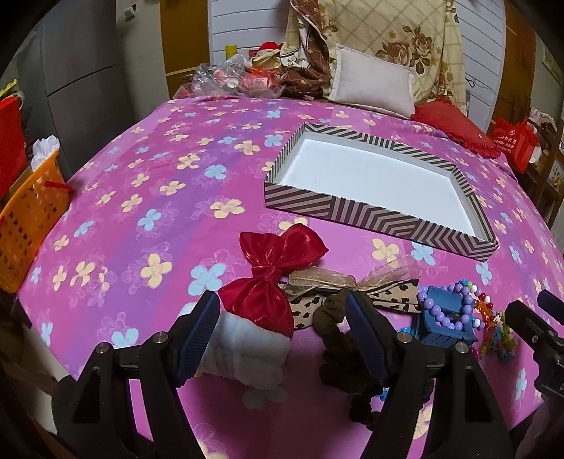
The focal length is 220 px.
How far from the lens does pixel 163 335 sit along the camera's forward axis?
7.3 cm

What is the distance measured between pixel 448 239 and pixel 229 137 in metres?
0.433

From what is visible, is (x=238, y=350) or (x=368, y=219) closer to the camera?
(x=238, y=350)

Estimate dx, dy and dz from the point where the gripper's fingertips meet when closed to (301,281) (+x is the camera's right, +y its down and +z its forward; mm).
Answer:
(16, 1, 45)

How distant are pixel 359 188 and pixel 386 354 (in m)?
0.272

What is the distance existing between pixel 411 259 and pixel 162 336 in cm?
24.3

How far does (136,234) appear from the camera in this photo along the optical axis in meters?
0.235

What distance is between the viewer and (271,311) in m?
0.162

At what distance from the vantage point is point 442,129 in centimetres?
58.0

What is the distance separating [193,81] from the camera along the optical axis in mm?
641

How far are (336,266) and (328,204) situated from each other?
0.223ft

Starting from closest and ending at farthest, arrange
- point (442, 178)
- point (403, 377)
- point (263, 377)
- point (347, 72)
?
point (403, 377) < point (263, 377) < point (442, 178) < point (347, 72)

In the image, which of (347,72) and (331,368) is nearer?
(331,368)

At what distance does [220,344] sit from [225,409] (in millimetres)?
61

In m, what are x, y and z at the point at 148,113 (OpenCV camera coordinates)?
(-1.005, -0.926, 1.204)

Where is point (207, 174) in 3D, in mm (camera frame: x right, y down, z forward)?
(-117, -99, 318)

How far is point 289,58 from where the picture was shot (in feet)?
2.486

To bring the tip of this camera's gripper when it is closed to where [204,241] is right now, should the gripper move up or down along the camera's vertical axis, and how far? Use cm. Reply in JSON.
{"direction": "up", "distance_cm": 3.0}

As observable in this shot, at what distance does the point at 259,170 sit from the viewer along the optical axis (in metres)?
0.327

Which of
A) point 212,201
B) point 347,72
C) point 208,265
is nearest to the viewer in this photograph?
point 208,265

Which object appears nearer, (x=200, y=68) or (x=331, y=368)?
(x=331, y=368)

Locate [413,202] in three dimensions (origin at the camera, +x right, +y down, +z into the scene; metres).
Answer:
(0.199, -0.054, 0.284)

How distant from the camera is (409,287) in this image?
16.2 centimetres

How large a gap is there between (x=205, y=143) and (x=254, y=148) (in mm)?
119

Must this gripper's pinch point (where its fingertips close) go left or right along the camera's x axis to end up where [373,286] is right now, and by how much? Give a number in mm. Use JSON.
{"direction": "right", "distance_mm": 76}

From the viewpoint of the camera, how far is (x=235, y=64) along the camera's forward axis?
753 mm

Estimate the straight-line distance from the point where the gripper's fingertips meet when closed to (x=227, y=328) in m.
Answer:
0.042
